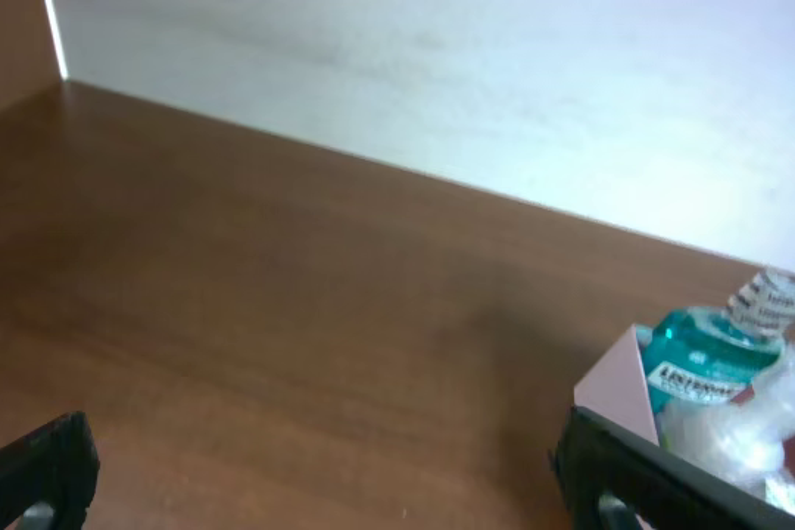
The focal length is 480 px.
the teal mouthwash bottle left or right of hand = Right.
